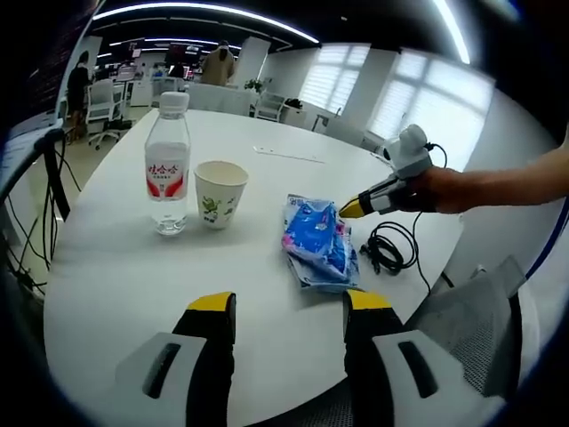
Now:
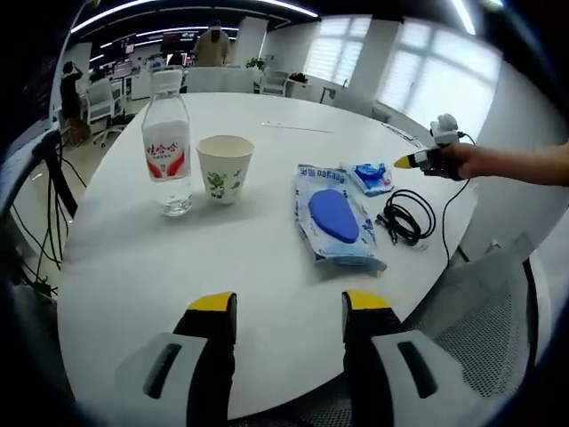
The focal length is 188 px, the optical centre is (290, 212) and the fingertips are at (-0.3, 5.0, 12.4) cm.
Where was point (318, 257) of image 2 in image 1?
[304, 284]
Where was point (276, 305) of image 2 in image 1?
[265, 326]
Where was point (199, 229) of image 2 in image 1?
[191, 250]
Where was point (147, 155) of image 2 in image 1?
[147, 173]
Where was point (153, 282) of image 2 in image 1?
[143, 295]
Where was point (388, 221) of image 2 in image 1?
[372, 251]
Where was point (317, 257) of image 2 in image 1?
[303, 284]
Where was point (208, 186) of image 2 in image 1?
[202, 209]
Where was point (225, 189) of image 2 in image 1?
[218, 215]
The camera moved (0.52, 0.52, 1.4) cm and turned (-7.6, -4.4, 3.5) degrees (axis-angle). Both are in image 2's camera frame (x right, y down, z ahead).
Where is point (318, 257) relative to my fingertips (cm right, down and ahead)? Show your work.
In image 1: (304, 284)
Lens distortion: small
Corrected for the turn = (304, 284) rotated by (7.6, 4.4, -3.5) degrees = (321, 256)
Shift in x = 321 - 318 = 3 px, too small to triangulate
Depth by eye: about 20.9 cm
Right of the camera: about 3.3 cm
Down from the camera: about 5.1 cm
Offset = (right, down, depth) - fingertips = (3.3, 5.1, 20.9) - (-0.3, 5.0, 12.4) = (3.6, 0.1, 8.5) cm
Between the fingers? no
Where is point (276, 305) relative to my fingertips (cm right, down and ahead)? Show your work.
In image 1: (265, 326)
Lens distortion: too large to triangulate
Depth by eye: about 17.2 cm
Right of the camera: about -1.3 cm
Down from the camera: about 9.3 cm
Offset = (right, down, depth) - fingertips = (-1.3, 9.3, 17.2) - (-0.3, 5.0, 12.4) = (-1.0, 4.3, 4.8) cm
Between the fingers? no
